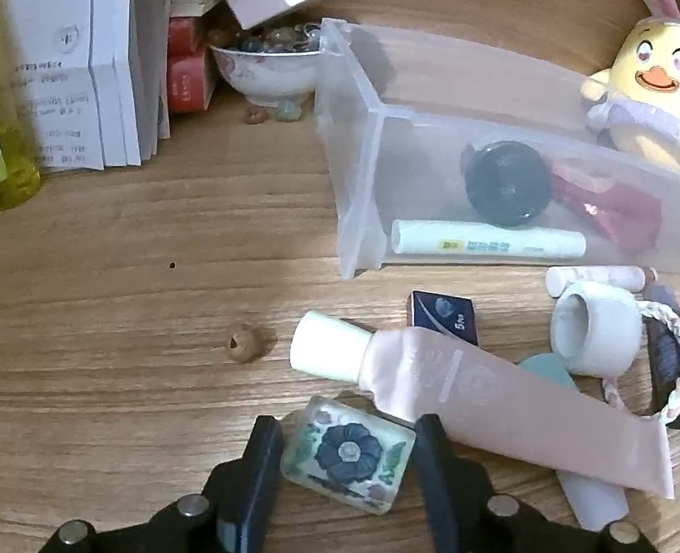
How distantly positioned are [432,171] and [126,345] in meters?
0.133

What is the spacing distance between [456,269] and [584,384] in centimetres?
8.0

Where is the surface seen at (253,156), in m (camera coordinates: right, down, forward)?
(-0.053, -0.075, 0.246)

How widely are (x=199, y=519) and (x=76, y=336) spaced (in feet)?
0.372

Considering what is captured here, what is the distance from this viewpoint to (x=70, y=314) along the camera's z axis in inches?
5.94

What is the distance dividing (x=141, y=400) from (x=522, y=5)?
44.5 cm

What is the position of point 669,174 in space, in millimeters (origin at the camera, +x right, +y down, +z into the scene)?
(163, -57, 154)

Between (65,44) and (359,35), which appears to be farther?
(359,35)

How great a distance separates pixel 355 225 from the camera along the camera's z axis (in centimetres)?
16.1

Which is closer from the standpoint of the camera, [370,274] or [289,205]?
[370,274]

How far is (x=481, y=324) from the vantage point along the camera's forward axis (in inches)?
6.63

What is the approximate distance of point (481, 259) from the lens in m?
0.191

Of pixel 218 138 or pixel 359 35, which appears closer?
pixel 359 35

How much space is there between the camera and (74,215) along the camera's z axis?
7.71 inches

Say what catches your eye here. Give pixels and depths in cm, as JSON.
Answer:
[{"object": "dark flower", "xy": [350, 457], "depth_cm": 11.3}, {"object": "white-green tube", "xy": [485, 243], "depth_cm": 18.2}, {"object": "bowl", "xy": [269, 67], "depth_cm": 25.4}, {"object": "small blue box", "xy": [444, 316], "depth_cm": 16.1}, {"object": "white tape roll", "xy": [596, 329], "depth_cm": 13.3}, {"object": "pink tube", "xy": [485, 400], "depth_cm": 11.7}]

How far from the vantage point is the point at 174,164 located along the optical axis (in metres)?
0.235

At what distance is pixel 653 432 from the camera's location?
109 mm

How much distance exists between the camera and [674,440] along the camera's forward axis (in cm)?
13.2
